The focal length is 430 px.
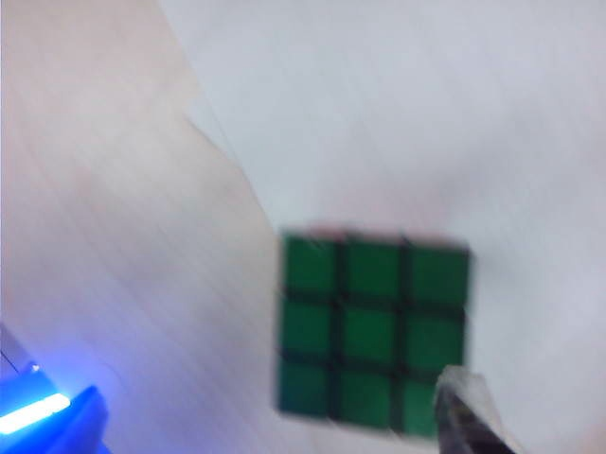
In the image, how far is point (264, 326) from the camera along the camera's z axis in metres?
0.202

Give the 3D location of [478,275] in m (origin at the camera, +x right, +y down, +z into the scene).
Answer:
(0.072, 0.021, 0.182)

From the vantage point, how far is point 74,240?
22.0 cm

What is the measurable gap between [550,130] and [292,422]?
0.169m

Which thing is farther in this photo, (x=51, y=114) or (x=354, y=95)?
(x=51, y=114)

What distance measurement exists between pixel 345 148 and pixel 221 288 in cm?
8.7

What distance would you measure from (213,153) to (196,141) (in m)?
0.010

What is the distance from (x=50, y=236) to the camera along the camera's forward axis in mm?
223

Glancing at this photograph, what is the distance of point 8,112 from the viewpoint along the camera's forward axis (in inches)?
8.81

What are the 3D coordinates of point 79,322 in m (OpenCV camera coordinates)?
(-0.117, 0.049, 0.221)

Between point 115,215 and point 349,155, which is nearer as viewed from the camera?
point 349,155

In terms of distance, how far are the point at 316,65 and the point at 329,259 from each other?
98mm

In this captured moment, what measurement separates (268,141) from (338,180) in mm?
37

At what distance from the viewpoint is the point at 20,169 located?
224 millimetres

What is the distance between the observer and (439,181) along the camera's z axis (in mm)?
183

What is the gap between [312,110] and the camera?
0.630 feet

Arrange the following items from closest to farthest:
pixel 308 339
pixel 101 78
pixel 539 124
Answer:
pixel 308 339
pixel 539 124
pixel 101 78

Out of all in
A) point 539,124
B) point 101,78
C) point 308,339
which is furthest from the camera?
point 101,78

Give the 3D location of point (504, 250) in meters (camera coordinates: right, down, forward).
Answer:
(0.081, 0.010, 0.180)

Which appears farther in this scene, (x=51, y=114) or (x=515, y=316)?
(x=51, y=114)

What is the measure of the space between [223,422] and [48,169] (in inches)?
6.07

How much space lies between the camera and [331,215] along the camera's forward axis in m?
0.193

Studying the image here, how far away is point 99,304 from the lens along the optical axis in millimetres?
219
